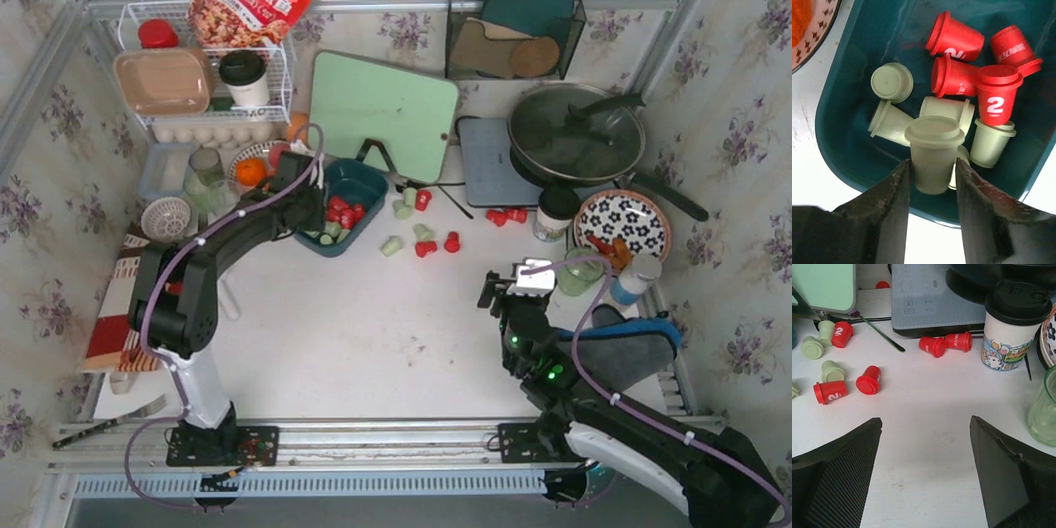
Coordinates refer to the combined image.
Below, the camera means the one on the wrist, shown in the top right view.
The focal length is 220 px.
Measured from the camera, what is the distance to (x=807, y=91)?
8.15 inches

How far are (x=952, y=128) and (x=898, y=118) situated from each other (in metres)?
0.076

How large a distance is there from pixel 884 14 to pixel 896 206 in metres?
0.156

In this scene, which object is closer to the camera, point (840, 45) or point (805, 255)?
point (805, 255)

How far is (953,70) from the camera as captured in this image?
17.4 cm

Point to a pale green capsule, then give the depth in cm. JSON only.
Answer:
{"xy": [934, 152], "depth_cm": 11.5}

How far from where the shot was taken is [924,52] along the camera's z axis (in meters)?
0.199

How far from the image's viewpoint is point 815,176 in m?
0.220

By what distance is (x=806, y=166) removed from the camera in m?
0.219

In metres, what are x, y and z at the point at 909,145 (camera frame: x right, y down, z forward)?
(-0.013, 0.012, 0.192)

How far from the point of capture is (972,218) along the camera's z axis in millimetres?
88

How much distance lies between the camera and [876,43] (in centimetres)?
18.2

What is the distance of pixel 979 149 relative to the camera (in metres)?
0.192

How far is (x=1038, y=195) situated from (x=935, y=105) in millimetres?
149

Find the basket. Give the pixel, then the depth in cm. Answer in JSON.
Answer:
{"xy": [842, 111], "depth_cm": 17.1}

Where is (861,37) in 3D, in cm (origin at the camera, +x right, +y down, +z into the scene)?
(-4.6, -6.9, 15.4)

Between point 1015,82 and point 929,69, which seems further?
point 929,69

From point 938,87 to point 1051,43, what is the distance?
11.0cm

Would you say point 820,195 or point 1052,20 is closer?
point 1052,20
